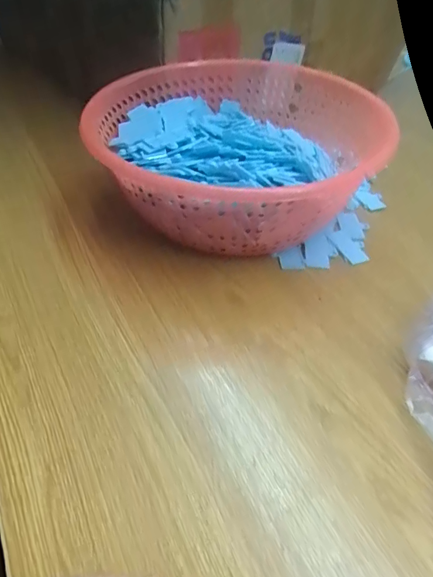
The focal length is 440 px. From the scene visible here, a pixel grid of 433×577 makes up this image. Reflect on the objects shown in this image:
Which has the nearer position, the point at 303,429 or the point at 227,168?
the point at 303,429

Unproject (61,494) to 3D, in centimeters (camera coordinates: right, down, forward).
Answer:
(-9.7, 12.9, 28.0)

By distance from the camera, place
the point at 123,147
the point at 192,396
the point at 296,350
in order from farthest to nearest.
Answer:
the point at 123,147
the point at 296,350
the point at 192,396

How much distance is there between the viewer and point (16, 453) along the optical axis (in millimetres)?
299

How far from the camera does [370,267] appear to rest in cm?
48.2

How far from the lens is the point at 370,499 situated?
11.58 inches

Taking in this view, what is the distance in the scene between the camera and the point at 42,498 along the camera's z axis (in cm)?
27.7

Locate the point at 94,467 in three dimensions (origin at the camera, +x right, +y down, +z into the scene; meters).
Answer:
(-0.081, 0.119, 0.295)

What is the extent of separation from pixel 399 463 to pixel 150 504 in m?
0.176

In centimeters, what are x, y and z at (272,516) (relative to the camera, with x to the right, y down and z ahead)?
(3.5, 14.4, 28.0)

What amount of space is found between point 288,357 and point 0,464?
0.230 meters

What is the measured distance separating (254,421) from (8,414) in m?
0.179

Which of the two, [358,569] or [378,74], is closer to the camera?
[358,569]

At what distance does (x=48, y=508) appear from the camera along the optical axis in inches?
10.74

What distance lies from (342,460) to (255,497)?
0.226ft

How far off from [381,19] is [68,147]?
2.051 feet

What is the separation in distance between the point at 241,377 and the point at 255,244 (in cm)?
13.9

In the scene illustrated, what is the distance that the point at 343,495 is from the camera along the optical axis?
0.294m

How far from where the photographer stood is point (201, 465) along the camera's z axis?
0.998ft

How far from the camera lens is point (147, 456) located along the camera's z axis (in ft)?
1.002

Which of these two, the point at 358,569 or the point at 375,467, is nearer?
the point at 358,569

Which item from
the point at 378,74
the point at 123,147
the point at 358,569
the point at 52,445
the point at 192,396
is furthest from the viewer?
the point at 378,74

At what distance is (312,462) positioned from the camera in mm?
312
